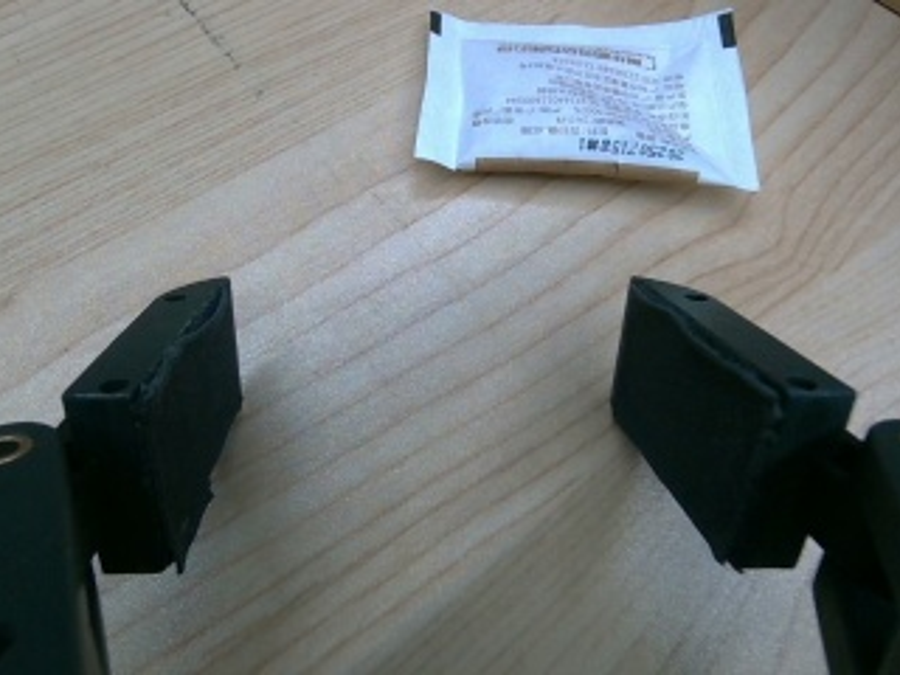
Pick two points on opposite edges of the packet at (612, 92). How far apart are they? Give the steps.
Physical size: about 6.6 cm
Endpoints: (428, 80), (745, 101)
Apparent size = sqrt((745 - 428)^2 + (101 - 80)^2) = 318 px
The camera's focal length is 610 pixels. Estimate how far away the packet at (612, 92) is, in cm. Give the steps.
Depth = focal length * physical size / apparent size = 610 * 6.6 / 318 = 12.7 cm
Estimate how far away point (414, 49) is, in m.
0.141
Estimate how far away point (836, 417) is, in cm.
6.2
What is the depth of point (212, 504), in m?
0.096
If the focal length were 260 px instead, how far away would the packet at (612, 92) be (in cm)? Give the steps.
Depth = focal length * physical size / apparent size = 260 * 6.6 / 318 = 5.4 cm
